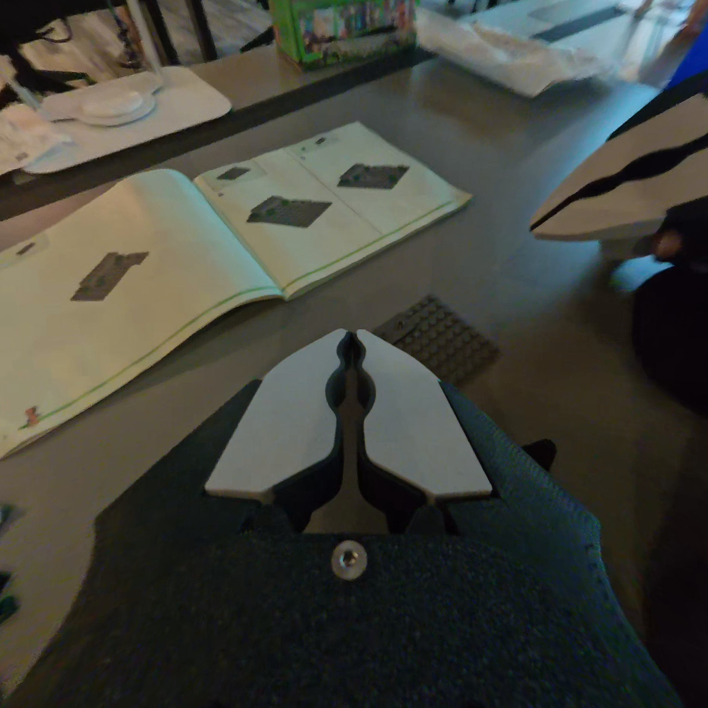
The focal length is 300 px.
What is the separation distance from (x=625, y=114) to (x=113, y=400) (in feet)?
1.975

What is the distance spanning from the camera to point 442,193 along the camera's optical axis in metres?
0.283

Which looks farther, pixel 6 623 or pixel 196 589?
pixel 6 623

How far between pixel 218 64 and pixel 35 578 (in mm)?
585

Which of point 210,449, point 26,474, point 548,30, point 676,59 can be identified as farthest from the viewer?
point 548,30

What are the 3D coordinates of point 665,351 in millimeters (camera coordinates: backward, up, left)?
(-191, 2, -199)

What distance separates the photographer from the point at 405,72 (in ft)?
1.356

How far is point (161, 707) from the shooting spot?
36mm

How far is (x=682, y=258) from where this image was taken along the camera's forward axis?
0.170m

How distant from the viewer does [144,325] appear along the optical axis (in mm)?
199

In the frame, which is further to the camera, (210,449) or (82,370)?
(82,370)

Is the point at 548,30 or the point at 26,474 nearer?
the point at 26,474

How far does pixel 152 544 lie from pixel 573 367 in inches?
9.34

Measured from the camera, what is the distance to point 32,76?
4.799 ft

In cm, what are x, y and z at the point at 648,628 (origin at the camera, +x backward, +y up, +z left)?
(-13.8, -12.6, -13.5)

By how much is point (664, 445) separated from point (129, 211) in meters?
0.405

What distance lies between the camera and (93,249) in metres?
0.231

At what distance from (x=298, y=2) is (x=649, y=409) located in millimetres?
555

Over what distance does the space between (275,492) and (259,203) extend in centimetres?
27.6

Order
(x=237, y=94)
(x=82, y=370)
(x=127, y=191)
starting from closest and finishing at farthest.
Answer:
(x=82, y=370)
(x=127, y=191)
(x=237, y=94)

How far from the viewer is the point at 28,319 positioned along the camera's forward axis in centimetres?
20.9

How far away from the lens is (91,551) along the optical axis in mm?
149

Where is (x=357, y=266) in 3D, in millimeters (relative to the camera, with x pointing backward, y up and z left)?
(-243, 71, -2)
